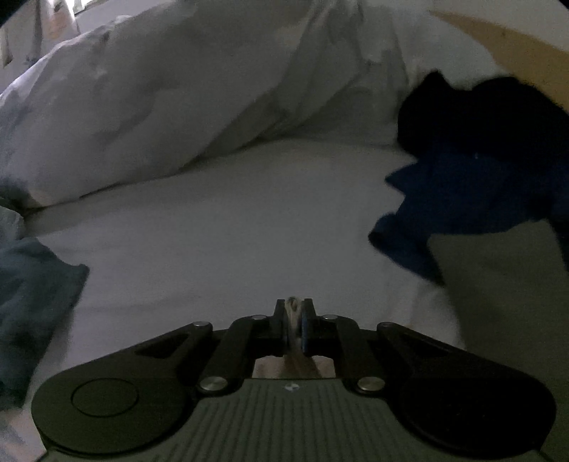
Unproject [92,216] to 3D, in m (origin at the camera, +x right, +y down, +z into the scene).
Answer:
(-0.313, -0.041, 0.329)

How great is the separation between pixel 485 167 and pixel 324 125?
12.05 inches

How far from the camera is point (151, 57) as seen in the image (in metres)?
0.308

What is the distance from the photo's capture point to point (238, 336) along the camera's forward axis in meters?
0.085

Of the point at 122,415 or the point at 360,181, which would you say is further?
the point at 360,181

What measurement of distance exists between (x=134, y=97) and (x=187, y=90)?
89 millimetres

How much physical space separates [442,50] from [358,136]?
1.008 feet

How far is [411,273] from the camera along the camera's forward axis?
27.0 centimetres

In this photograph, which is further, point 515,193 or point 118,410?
point 515,193

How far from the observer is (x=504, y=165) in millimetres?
337

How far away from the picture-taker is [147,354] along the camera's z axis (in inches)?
2.79

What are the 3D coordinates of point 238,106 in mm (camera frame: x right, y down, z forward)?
(-90, -224, 391)

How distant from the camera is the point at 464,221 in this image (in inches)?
12.53

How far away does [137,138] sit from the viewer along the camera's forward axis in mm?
353

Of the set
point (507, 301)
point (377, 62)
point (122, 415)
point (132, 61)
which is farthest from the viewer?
point (377, 62)

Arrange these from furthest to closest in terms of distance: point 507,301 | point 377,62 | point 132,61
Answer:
point 377,62
point 132,61
point 507,301

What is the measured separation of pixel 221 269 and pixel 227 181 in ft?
0.536

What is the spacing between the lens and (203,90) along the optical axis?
0.365 m

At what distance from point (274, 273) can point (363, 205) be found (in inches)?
6.24

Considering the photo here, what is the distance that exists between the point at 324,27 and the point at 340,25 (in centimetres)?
3.8

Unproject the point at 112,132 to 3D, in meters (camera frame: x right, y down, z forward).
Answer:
(-0.292, -0.179, 0.331)

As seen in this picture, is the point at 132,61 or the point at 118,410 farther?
the point at 132,61

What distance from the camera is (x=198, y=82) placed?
35.8cm
